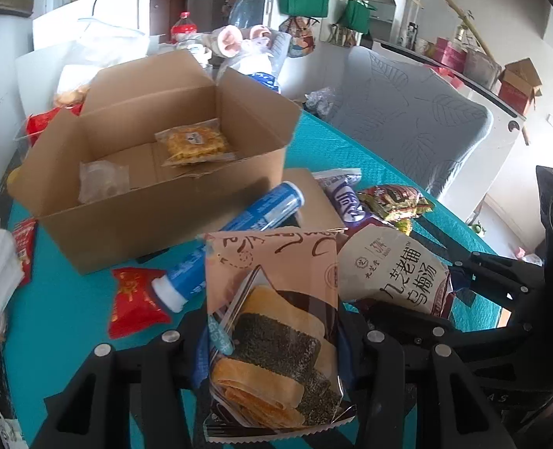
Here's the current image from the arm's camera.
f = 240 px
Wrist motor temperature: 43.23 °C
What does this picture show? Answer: A black robotic gripper holds a clear-fronted snack packet near an open box and other colorful packets.
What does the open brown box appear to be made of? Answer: Cardboard
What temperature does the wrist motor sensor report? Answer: The wrist motor sensor reports 43.23 °C.
Please estimate how far the point seen at <271, 315> lies from the blue tube seen at <255, 219>. No need to be exact. Answer: Somewhere around 4 in.
What is the distance between the red packet seen at <135, 301> and the box seen at <163, 214>, measured point to point? No need to be exact. Answer: 3 in or so.
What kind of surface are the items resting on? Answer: They are on a teal surface with dark markings.
Looking at this photo, what's the depth of the blue tube seen at <255, 219>? No need to be exact. Answer: The depth is 7 in.
